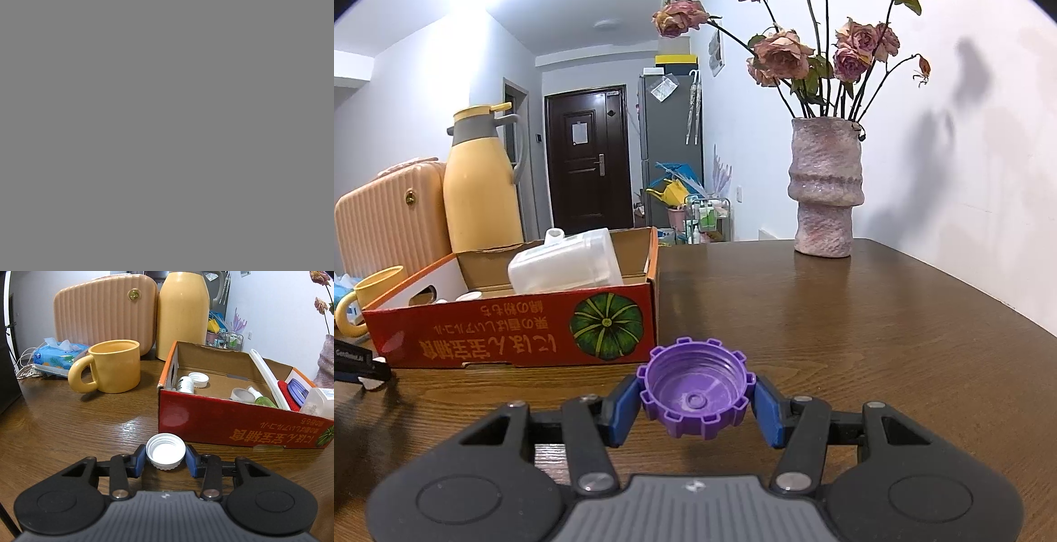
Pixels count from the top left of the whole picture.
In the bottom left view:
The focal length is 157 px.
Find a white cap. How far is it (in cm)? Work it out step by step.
Pixel: (165, 452)
Opposite edges: (166, 433), (166, 470)
Span in the image = 470 - 433 = 37 px
Physical span ≈ 3.8 cm
Depth = focal length * physical span / span in the image = 157 * 3.8 / 37 = 16.1 cm
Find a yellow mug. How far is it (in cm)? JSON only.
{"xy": [113, 369], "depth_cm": 23.9}
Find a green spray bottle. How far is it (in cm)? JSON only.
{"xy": [263, 398], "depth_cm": 23.3}
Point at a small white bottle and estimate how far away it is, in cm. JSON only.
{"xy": [185, 385], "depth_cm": 24.4}
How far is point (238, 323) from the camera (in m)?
1.766
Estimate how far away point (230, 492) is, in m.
0.134
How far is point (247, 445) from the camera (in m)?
0.181
